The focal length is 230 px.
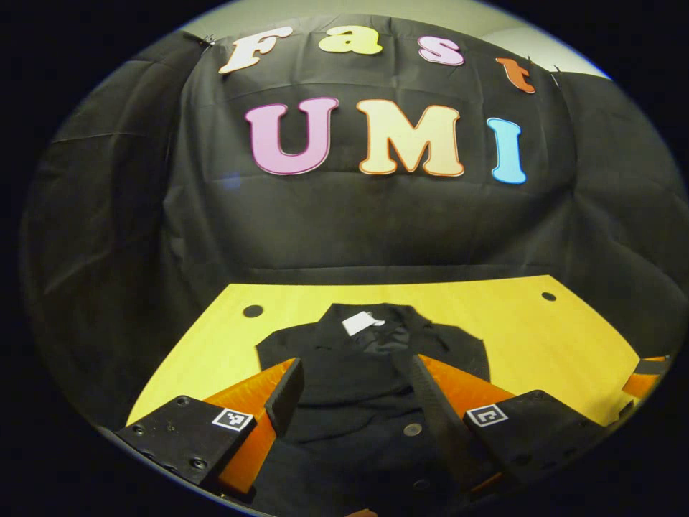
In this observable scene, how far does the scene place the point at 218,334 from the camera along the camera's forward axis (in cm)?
40.0

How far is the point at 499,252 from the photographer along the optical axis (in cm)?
71.8

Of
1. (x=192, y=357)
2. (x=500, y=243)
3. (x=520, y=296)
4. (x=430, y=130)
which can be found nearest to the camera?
(x=192, y=357)

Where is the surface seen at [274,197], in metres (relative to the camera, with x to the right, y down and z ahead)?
(-0.231, -0.226, 0.699)

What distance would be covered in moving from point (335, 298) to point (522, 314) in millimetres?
459

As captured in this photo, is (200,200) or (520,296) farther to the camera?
(200,200)

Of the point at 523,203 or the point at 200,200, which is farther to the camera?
the point at 200,200

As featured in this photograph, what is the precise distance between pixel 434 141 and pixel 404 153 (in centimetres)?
11.1

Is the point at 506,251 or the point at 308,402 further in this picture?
the point at 506,251

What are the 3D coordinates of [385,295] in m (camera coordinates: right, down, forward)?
(0.102, 0.104, 0.548)

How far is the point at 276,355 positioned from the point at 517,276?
918 mm

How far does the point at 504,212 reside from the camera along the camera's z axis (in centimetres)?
64.8

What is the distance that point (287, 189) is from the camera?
68.4cm

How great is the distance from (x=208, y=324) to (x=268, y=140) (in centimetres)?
63.8

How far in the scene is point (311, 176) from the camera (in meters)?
0.66

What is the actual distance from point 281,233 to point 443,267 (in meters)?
0.58

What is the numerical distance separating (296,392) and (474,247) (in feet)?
2.60

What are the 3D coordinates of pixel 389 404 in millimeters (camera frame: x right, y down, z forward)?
(56, 216, 235)

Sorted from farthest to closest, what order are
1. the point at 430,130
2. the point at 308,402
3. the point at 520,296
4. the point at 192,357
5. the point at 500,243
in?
the point at 500,243, the point at 430,130, the point at 520,296, the point at 192,357, the point at 308,402

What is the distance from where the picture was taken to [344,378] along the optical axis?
0.972ft

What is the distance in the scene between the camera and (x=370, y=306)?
48.1cm

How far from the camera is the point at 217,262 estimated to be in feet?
2.66

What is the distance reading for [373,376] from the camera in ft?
0.98
